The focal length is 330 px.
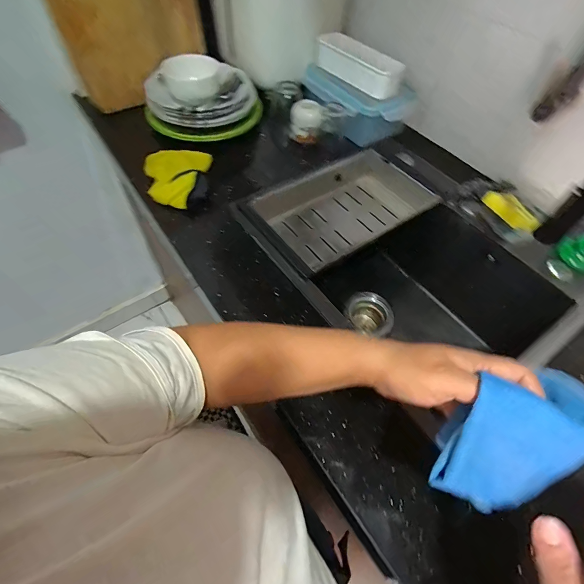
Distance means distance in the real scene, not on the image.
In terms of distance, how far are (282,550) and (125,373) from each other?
17.4 cm

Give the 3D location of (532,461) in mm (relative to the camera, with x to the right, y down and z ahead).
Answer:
(169, 119, 235)

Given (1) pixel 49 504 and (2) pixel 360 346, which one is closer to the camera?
(1) pixel 49 504

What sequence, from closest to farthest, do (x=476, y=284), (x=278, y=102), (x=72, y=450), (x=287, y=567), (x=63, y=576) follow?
1. (x=63, y=576)
2. (x=72, y=450)
3. (x=287, y=567)
4. (x=476, y=284)
5. (x=278, y=102)

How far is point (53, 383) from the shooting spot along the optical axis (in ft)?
0.693

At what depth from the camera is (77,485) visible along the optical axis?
182 millimetres

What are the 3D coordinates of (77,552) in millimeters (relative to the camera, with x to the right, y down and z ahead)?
(-105, 128, 164)

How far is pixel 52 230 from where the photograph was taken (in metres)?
0.999

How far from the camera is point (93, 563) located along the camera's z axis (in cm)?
16.5

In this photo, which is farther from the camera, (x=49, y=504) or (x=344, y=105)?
(x=344, y=105)

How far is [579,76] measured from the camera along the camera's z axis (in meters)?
0.495

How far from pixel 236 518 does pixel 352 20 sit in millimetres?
1138

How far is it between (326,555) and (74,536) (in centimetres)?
34.6

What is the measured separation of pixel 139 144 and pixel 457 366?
1.056 meters

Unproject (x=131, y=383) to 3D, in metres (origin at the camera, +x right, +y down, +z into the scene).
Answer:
(-0.117, 0.067, 0.244)

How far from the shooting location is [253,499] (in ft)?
0.804

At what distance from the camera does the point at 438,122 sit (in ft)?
2.452

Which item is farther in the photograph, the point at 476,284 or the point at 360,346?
the point at 476,284

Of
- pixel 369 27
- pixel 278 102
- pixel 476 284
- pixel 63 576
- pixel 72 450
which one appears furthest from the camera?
pixel 369 27

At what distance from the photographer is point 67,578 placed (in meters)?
0.157

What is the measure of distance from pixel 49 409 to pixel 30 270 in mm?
1096

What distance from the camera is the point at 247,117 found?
28.78 inches

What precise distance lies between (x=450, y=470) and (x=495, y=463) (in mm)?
32
